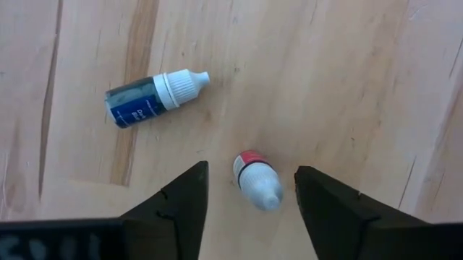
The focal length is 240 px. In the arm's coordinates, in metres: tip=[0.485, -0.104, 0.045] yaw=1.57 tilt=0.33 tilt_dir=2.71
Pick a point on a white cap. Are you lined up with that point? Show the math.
White cap: pixel (179, 85)
Going straight down, the gripper lands at: (255, 172)
Gap right in the image ≈ -0.035 m
Gap up in the image ≈ 0.041 m
Image right, in the arm's axes = (cos(yaw), sin(yaw)) = (cos(1.57), sin(1.57)) = (0.001, 1.000)
Image up, in the arm's axes = (-sin(yaw), cos(yaw)) = (-1.000, 0.001)
Move = gap right × image right + gap up × image up = -0.035 × (0.001, 1.000) + 0.041 × (-1.000, 0.001) = (-0.041, -0.035) m
New position = tip + move = (0.485, -0.104) + (-0.041, -0.035) = (0.444, -0.139) m
Length of the move = √((-0.041)² + (-0.035)²) = 0.054 m
Lined up (within 0.02 m)? 0.054 ≥ 0.02, so no
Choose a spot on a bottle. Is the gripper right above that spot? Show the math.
Bottle: pixel (137, 101)
Going straight down, the gripper lands at: (255, 172)
Gap right in the image ≈ -0.053 m
Gap up in the image ≈ 0.034 m
Image right, in the arm's axes = (cos(yaw), sin(yaw)) = (cos(1.57), sin(1.57)) = (0.001, 1.000)
Image up, in the arm's axes = (-sin(yaw), cos(yaw)) = (-1.000, 0.001)
Move = gap right × image right + gap up × image up = -0.053 × (0.001, 1.000) + 0.034 × (-1.000, 0.001) = (-0.034, -0.053) m
New position = tip + move = (0.485, -0.104) + (-0.034, -0.053) = (0.451, -0.157) m
Length of the move = √((-0.034)² + (-0.053)²) = 0.063 m
Lined up (within 0.02 m)? 0.063 ≥ 0.02, so no
